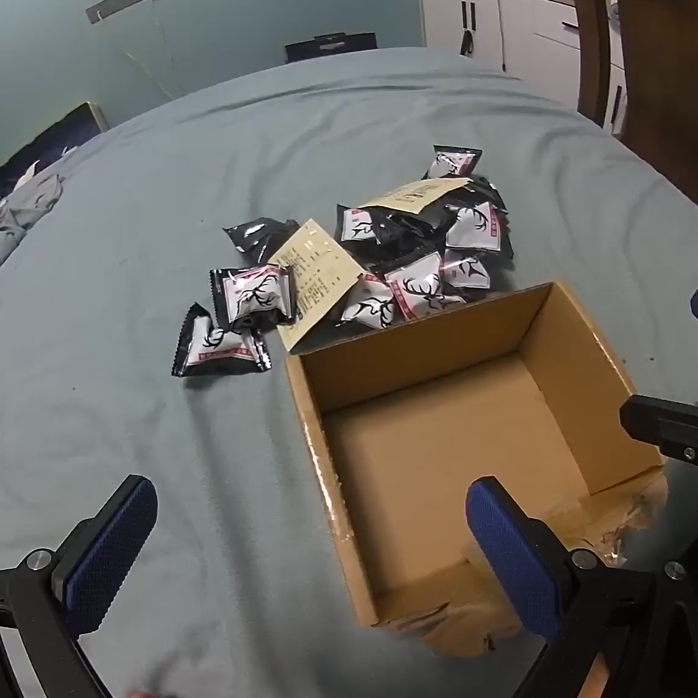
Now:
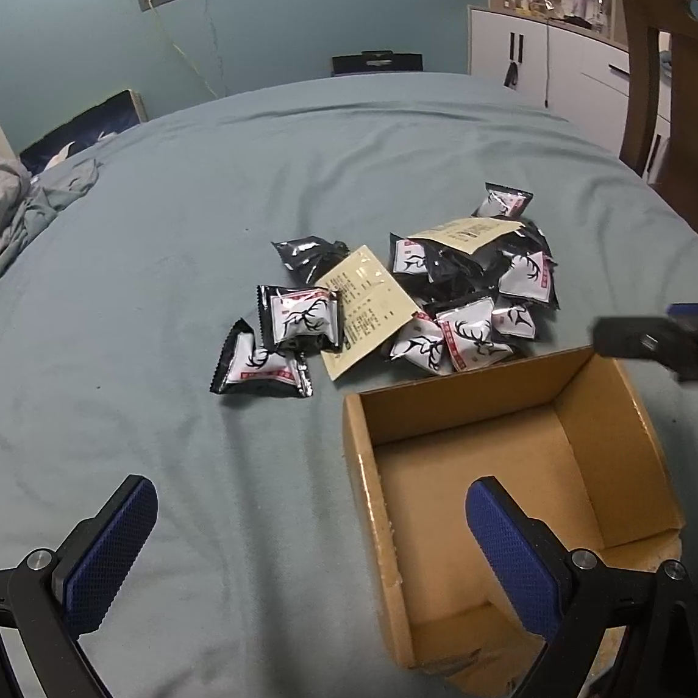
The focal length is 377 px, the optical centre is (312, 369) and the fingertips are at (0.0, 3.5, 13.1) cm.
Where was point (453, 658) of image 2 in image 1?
[419, 614]
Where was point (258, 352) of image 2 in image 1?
[214, 333]
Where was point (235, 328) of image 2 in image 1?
[191, 312]
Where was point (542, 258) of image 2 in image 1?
[489, 208]
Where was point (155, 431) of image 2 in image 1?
[125, 422]
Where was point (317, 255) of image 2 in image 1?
[266, 234]
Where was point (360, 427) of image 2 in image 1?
[301, 387]
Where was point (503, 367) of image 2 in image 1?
[447, 316]
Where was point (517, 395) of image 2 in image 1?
[473, 345]
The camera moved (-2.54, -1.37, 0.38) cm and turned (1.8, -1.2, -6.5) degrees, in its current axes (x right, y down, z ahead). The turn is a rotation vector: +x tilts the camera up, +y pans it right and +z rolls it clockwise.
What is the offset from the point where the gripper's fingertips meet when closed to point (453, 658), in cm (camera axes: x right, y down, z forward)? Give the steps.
Match in image 1: (419, 614)
Lens distortion: too large to triangulate
Depth ≈ 11.5 cm
Right of the camera ≈ 5.9 cm
Down from the camera ≈ 12.1 cm
Offset = (right, down, depth) - fingertips = (5.9, 12.1, 11.5) - (0.0, 3.5, 13.1) = (5.9, 8.6, -1.6) cm
Between the fingers? no
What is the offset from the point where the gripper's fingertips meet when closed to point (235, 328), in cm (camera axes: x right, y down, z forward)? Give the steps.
Match in image 1: (191, 312)
Lens distortion: too large to triangulate
Depth ≈ 26.7 cm
Right of the camera ≈ -5.6 cm
Down from the camera ≈ -3.0 cm
Offset = (right, down, depth) - fingertips = (-5.6, -3.0, 26.7) - (0.0, 3.5, 13.1) = (-5.6, -6.5, 13.6) cm
Between the fingers? no
